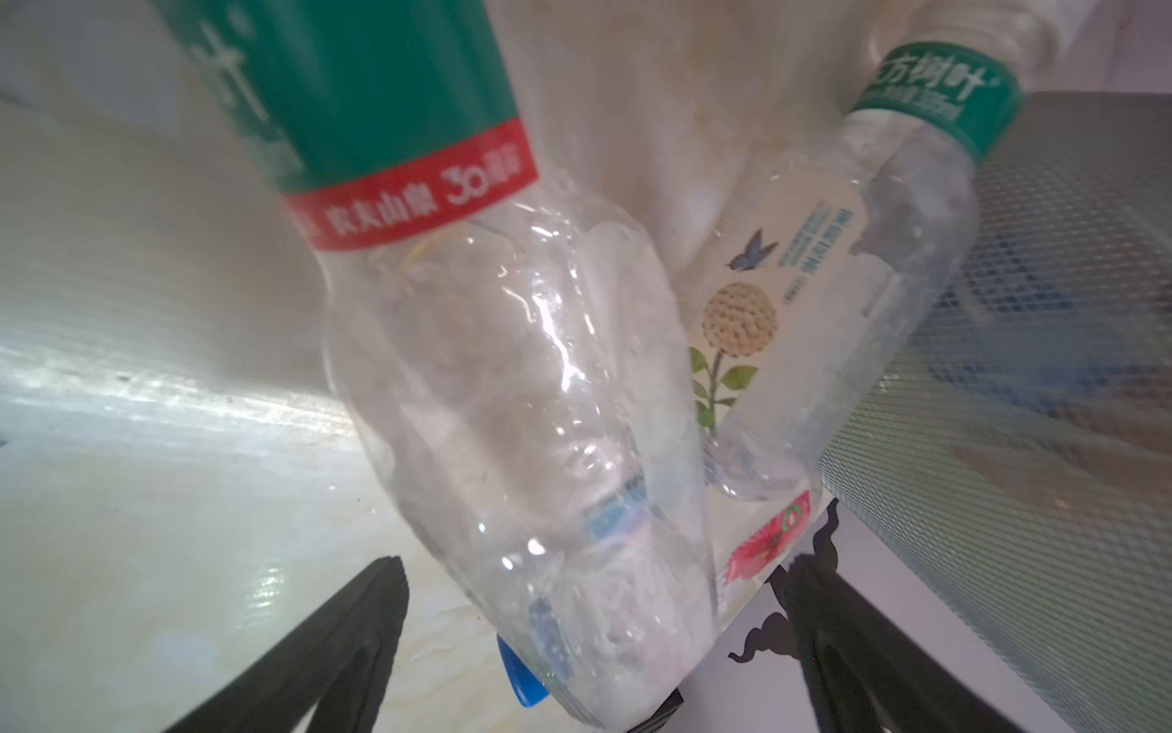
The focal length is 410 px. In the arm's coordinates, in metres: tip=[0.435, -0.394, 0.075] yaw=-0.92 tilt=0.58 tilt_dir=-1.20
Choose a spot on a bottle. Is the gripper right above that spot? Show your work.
Bottle: pixel (832, 255)
Spot straight below the gripper: (493, 421)
Gap right in the picture ≈ 0.089 m
Gap up in the picture ≈ 0.051 m
Picture right, in the arm's axes = (cos(yaw), sin(yaw)) = (cos(-0.92), sin(-0.92)) = (0.606, -0.796)
Picture up, in the arm's axes = (-sin(yaw), cos(yaw)) = (0.796, 0.606)
Move = gap right × picture right + gap up × picture up = 0.089 × (0.606, -0.796) + 0.051 × (0.796, 0.606) = (0.095, -0.040) m
Target = tip + move = (0.435, -0.394) + (0.095, -0.040) = (0.530, -0.434) m
Distance to move = √(0.095² + (-0.040)²) = 0.103 m
Lined up (within 0.02 m)? 0.103 ≥ 0.02, so no
